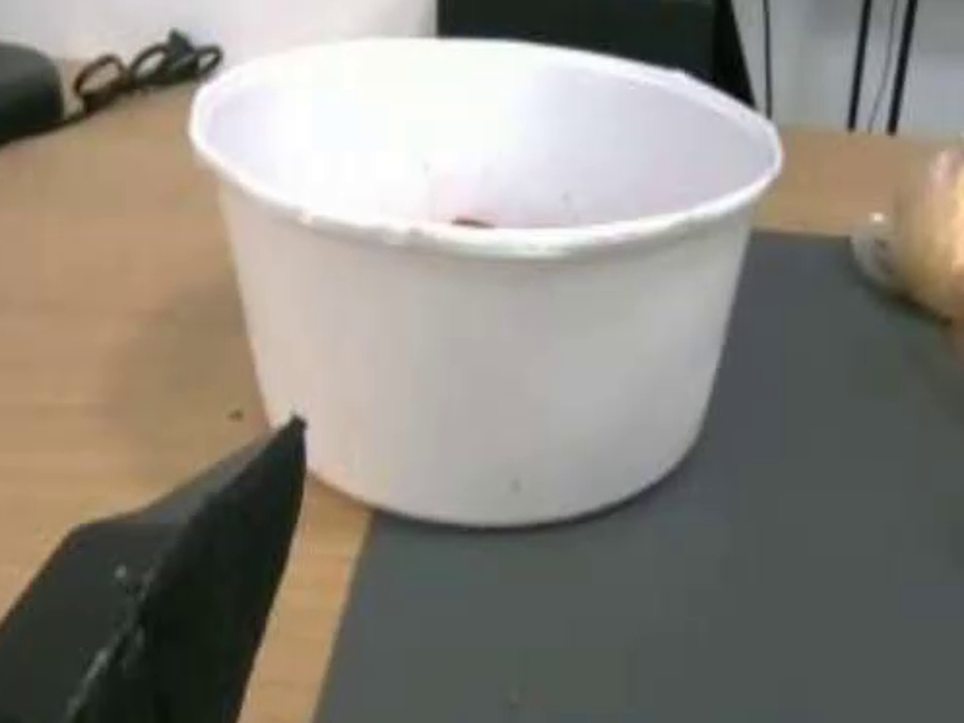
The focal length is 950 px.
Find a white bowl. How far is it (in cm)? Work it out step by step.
Position in the image: (511, 373)
Edge pixels: (239, 282), (736, 282)
Apparent size = 736 − 239 = 497 px
True size ≈ 17.9 cm
Depth = focal length × true size ÷ apparent size = 950 × 17.9 ÷ 497 = 34.2 cm
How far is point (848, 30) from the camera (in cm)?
301.2
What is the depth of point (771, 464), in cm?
40.3
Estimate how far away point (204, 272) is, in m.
0.504
